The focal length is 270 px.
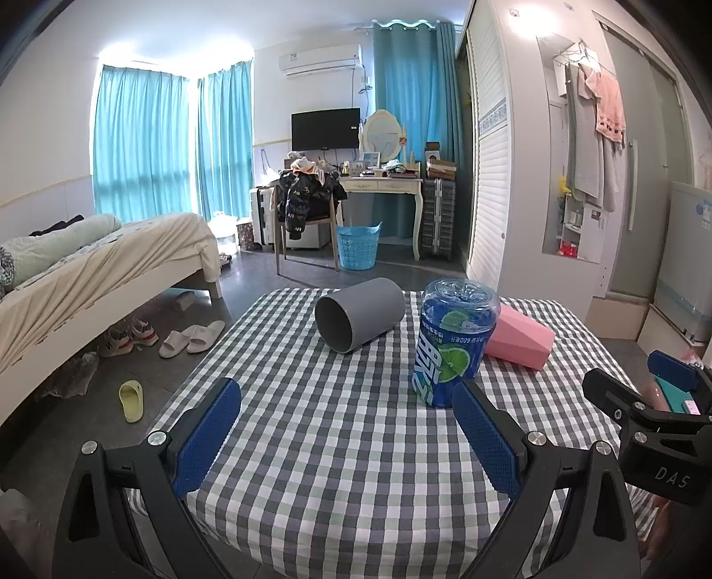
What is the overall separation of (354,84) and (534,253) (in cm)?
240.3

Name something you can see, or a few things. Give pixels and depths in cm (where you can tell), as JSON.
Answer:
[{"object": "bed", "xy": [89, 276]}, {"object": "checked table", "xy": [338, 446], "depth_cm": 20.7}, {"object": "pink faceted cup", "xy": [521, 339], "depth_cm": 26.4}, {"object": "blue cut-off drink bottle", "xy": [454, 348], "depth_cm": 20.8}, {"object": "grey cup", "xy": [359, 314], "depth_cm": 30.1}]

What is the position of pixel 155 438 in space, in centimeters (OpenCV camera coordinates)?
(-5.9, 4.1, 6.2)

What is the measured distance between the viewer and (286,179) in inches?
64.99

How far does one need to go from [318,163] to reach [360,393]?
2.778 metres

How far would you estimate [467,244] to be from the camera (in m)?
2.097

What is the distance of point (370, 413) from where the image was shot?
24.0 cm

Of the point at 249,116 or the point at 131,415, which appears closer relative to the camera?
the point at 131,415

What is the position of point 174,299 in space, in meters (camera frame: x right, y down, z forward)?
(-1.167, -0.041, 1.604)

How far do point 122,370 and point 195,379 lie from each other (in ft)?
3.872

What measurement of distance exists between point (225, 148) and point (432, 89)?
252.7 centimetres

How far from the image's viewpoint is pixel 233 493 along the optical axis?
0.523 feet

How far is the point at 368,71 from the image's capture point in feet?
6.640

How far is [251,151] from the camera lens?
9.172ft

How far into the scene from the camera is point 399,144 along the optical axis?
223.8cm

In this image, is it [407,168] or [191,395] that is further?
[407,168]

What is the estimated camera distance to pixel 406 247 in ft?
8.410

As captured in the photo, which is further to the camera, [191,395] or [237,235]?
[237,235]
